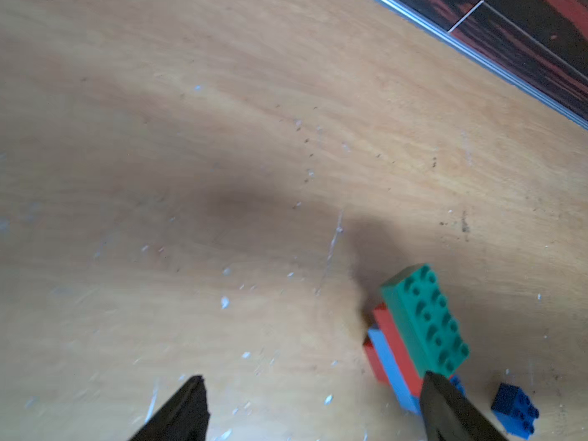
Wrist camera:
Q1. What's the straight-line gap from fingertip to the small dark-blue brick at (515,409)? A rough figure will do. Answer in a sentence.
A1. Measured at the fingertips, my distance to the small dark-blue brick at (515,409) is 29 cm.

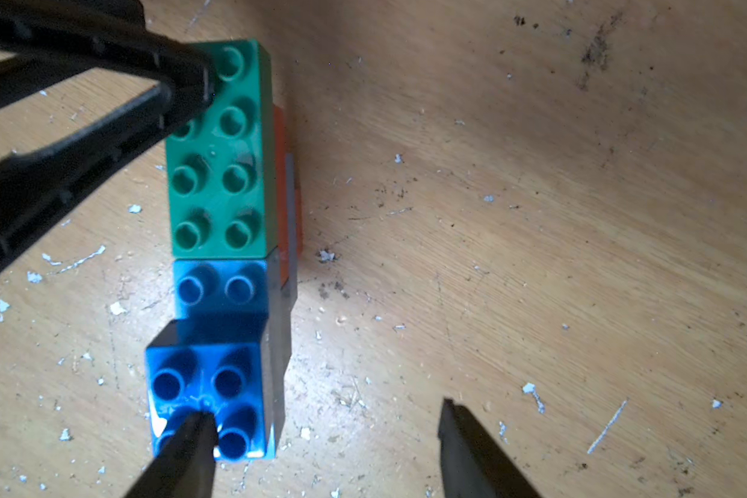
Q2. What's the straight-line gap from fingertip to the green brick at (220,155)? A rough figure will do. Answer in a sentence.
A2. Measured at the fingertips, my distance to the green brick at (220,155) is 8 cm.

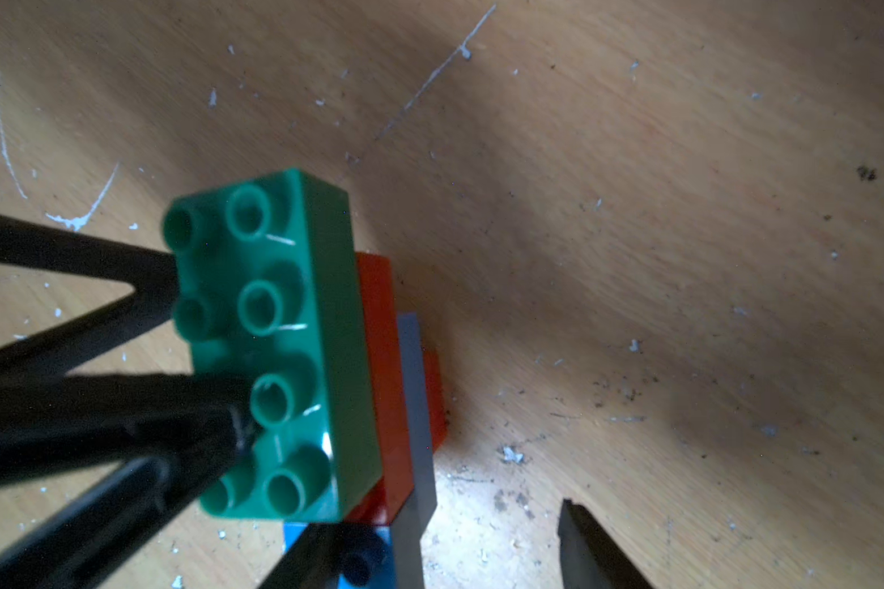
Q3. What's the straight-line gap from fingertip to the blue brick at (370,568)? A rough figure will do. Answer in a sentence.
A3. Measured at the fingertips, my distance to the blue brick at (370,568) is 2 cm.

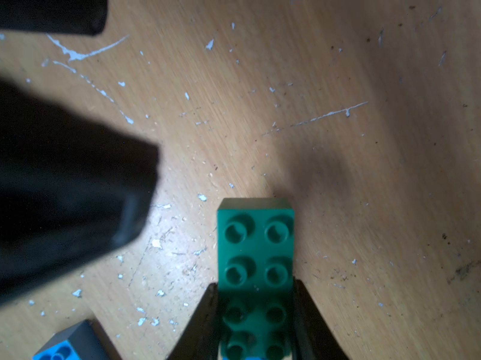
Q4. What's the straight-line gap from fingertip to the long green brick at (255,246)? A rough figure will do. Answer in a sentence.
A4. Measured at the fingertips, my distance to the long green brick at (255,246) is 3 cm.

